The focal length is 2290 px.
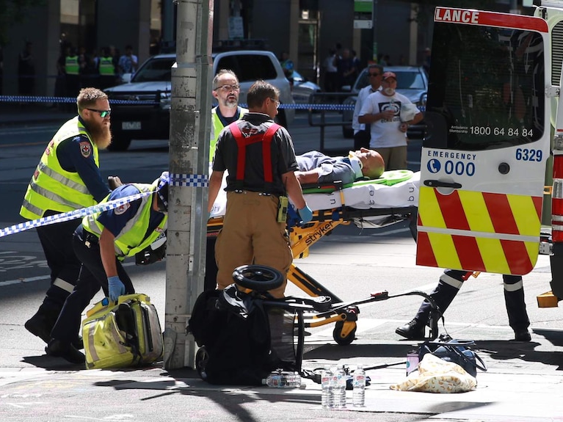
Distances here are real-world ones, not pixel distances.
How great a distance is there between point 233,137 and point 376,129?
50.8 ft

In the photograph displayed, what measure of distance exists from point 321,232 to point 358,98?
16.1 metres

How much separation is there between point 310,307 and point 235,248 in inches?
56.2

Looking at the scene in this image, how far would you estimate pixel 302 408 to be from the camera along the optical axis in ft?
38.7

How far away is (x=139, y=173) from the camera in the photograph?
3828 centimetres

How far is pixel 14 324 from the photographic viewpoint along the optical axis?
1786cm

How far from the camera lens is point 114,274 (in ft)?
49.0

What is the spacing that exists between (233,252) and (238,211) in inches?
12.1

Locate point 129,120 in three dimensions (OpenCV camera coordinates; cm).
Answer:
(-307, -182, 4622)

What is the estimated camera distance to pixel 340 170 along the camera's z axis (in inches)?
653

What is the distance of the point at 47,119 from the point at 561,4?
4937 cm

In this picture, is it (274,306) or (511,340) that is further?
(511,340)

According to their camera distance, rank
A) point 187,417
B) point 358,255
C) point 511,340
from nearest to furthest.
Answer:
point 187,417 → point 511,340 → point 358,255

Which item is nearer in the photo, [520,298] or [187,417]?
[187,417]

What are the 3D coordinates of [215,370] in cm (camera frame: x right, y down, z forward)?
(-38, 92, 1315)

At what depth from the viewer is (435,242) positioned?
51.1 feet

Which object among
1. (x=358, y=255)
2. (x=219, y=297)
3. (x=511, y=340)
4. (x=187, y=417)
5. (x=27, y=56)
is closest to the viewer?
(x=187, y=417)

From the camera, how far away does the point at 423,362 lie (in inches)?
502

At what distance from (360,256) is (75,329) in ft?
29.8

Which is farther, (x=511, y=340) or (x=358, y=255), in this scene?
(x=358, y=255)

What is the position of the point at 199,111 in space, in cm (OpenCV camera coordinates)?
(-52, -63, 1456)

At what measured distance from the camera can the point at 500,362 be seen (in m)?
14.9

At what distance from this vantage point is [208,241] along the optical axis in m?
16.8
